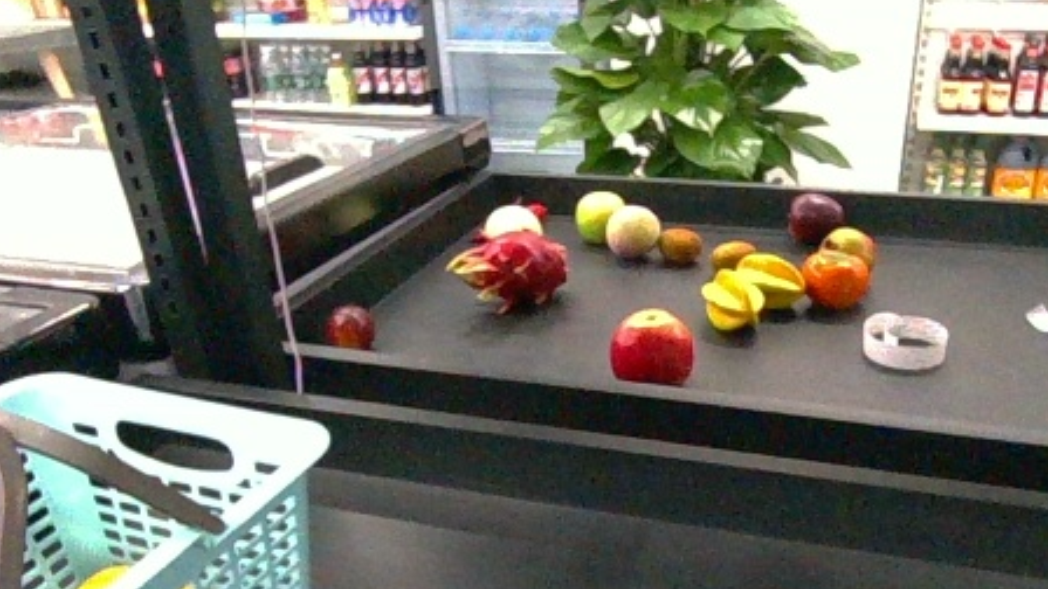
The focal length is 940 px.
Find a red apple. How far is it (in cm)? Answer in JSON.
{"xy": [656, 340], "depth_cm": 102.3}
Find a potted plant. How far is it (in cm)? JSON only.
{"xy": [691, 106], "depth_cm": 218.2}
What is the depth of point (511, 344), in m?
1.143
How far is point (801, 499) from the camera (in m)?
0.781
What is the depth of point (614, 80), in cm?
222.5
